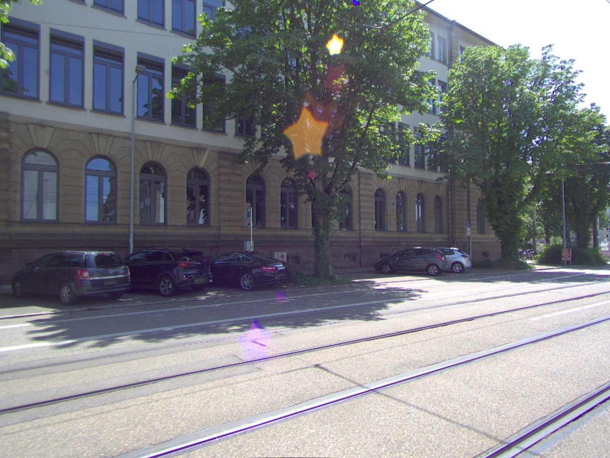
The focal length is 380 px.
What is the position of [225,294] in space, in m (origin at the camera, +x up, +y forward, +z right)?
(-1.92, 11.41, -2.42)

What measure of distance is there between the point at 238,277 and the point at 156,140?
8333 mm

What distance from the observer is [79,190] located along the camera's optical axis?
15.9 m

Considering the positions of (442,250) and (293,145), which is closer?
(293,145)

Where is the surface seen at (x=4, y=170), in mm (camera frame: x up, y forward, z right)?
(2174, 14250, -11615)

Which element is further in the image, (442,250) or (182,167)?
(442,250)

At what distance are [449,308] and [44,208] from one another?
1712 cm

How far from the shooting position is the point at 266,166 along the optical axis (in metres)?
21.4

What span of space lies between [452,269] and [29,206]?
21.0 m

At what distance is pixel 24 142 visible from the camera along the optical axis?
14.8 m

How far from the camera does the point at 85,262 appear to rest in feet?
34.3

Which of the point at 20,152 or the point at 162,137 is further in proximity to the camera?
the point at 162,137

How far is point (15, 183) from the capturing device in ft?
47.9

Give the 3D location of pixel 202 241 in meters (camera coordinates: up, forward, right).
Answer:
(-0.60, 18.83, -5.18)

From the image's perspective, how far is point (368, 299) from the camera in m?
10.1

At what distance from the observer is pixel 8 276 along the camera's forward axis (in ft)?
46.1

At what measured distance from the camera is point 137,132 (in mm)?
17283

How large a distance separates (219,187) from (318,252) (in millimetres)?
6769

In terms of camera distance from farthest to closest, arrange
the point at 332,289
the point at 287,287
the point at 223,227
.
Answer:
the point at 223,227 → the point at 287,287 → the point at 332,289

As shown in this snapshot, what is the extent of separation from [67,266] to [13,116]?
8130 millimetres

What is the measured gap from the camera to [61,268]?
1071cm

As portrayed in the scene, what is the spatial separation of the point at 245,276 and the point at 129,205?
686 centimetres

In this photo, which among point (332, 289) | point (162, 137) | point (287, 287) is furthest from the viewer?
point (162, 137)
